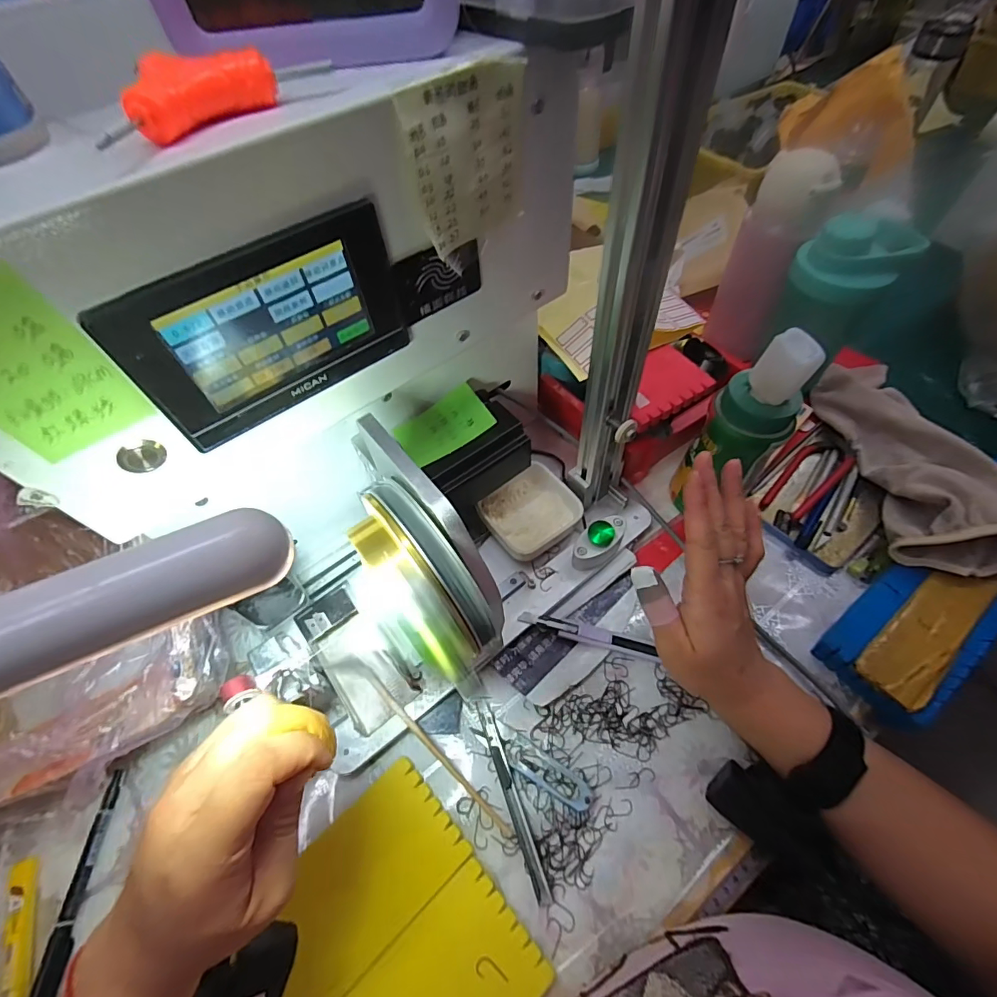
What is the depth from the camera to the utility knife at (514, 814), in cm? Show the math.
Opposite edges: (479, 700), (548, 905)
Physical size across the line of sight ≈ 16.0 cm
Size in the image = √((548 − 479)² + (905 − 700)²) = 216 px
Focal length ≈ 470 px
Depth = focal length × physical size ÷ size in the image = 470 × 16.0 ÷ 216 = 34.8 cm
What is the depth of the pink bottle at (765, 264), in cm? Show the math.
Opposite edges: (819, 149), (718, 350)
Physical size across the line of sight ≈ 24.1 cm
Size in the image = √((819 − 718)² + (350 − 149)²) = 225 px
Depth = focal length × physical size ÷ size in the image = 470 × 24.1 ÷ 225 = 50.3 cm
